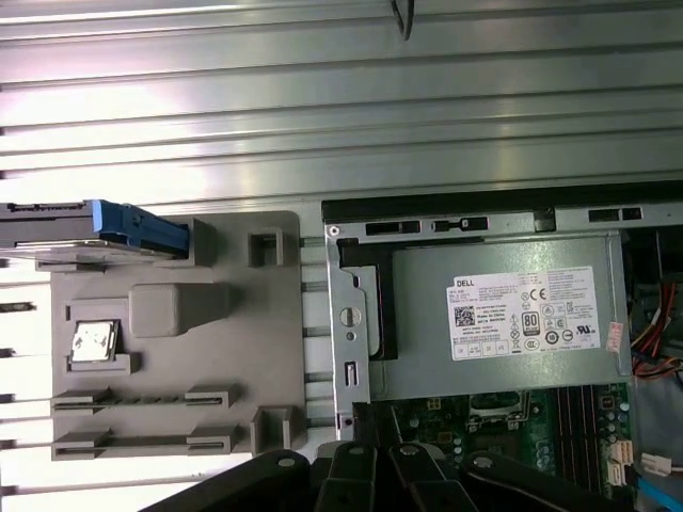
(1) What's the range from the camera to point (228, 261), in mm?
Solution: Around 368mm.
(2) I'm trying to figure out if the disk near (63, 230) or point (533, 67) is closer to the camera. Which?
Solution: The disk near (63, 230) is closest.
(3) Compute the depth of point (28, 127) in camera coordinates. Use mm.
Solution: I'd say 378mm.
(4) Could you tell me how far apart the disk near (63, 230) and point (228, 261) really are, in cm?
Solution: The distance is about 15.7cm.
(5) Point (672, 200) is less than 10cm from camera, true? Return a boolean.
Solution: False
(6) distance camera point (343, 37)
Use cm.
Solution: It's about 38.4cm away.
